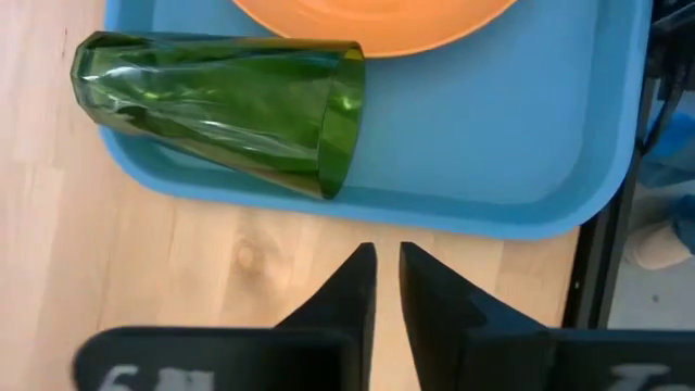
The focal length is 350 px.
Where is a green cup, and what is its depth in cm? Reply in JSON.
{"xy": [218, 103], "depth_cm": 19.2}
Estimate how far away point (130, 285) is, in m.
0.265
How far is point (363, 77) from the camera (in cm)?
23.4
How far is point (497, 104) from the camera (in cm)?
25.5
